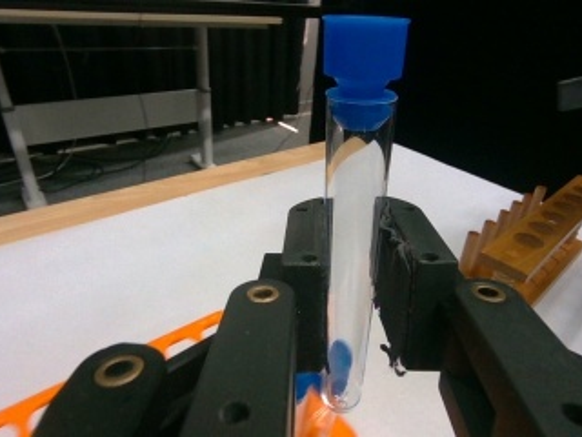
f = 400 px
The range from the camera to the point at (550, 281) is 14.6 inches.
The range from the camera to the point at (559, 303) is 14.1 inches.
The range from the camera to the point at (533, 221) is 12.4 inches.
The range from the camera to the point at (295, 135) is 99.8 inches.
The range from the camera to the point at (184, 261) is 15.1 inches.
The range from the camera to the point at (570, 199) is 14.1 inches.
